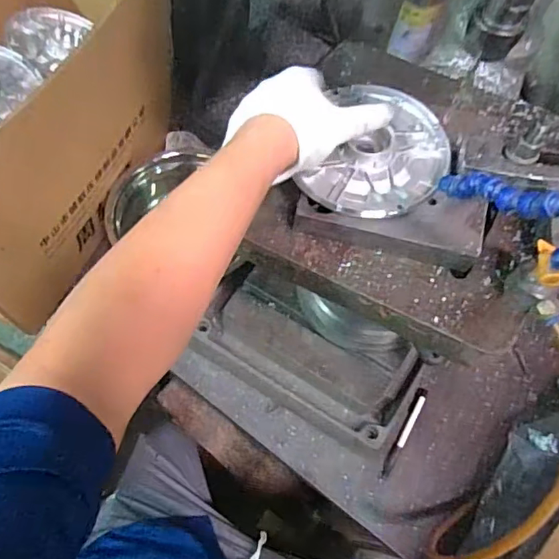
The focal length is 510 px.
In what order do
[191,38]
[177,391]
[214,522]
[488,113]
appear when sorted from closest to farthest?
[488,113], [214,522], [191,38], [177,391]

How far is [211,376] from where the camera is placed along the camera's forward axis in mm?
702

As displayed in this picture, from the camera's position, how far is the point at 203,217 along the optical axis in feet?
1.169

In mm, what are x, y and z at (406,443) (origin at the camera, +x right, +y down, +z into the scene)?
(169, 229, 692)

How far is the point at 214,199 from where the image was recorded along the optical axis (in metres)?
0.363

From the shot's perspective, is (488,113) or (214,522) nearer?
(488,113)

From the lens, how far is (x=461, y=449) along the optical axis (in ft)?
2.284

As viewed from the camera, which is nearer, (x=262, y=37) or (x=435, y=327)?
(x=435, y=327)

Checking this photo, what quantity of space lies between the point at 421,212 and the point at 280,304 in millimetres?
288

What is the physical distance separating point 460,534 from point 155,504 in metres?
0.376

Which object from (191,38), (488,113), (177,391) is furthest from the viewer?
(177,391)

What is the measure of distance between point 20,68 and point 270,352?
44.7 centimetres

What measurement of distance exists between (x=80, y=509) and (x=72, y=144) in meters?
0.469

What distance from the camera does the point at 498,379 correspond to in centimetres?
75.3

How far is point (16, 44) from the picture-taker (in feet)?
2.020

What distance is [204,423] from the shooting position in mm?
961

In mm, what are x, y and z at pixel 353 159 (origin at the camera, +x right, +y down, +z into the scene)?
(59, -97, 461)

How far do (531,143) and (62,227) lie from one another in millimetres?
537

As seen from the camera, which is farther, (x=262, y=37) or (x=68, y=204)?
(x=262, y=37)

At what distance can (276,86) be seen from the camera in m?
0.448

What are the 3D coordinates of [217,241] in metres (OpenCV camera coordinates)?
(-0.046, -0.024, 0.363)

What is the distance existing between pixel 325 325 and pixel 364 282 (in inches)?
9.13

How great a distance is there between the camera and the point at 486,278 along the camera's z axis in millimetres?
453
